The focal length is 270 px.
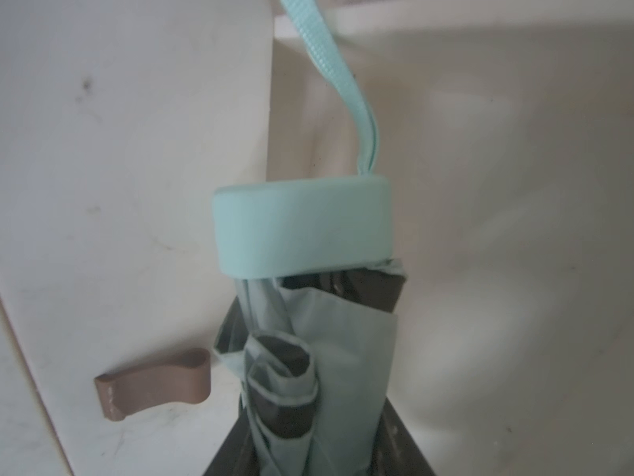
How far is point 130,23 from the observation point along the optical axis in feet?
0.21

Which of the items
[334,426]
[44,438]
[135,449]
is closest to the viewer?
[334,426]

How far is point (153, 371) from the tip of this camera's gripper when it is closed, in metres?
0.06

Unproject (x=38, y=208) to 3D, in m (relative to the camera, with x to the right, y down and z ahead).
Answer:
(-0.068, -0.007, 0.066)

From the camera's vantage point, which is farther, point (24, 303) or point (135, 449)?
point (135, 449)

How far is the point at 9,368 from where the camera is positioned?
74 millimetres

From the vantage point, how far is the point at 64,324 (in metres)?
0.08

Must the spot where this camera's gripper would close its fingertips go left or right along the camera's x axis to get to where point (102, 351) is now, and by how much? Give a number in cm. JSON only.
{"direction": "left", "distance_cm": 7.1}

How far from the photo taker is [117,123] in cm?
6.9

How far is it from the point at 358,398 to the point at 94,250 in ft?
0.26

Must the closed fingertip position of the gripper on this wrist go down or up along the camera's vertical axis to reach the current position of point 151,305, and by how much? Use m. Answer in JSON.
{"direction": "up", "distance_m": 0.034}

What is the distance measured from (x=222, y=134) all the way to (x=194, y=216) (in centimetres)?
2.7

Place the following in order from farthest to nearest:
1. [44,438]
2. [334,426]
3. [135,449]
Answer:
[135,449] > [44,438] > [334,426]

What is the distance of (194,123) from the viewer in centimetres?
8.0

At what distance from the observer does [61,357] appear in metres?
0.08

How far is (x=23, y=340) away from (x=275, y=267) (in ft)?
0.26

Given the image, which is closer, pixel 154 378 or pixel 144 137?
pixel 144 137

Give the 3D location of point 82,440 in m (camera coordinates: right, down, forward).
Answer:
(-0.087, 0.069, 0.095)

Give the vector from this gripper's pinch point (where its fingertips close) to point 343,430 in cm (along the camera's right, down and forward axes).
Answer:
(0.6, -1.1, -2.9)

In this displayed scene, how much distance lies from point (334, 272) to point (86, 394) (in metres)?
0.10

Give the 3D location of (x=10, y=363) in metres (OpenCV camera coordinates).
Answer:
(-0.087, 0.033, 0.074)

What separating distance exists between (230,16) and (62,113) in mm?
49

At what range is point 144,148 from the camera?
7.5 centimetres

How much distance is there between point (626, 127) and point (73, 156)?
152 mm

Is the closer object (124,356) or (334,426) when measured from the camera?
(334,426)

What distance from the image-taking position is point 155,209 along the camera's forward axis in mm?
81

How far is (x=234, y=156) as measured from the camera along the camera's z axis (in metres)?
0.09
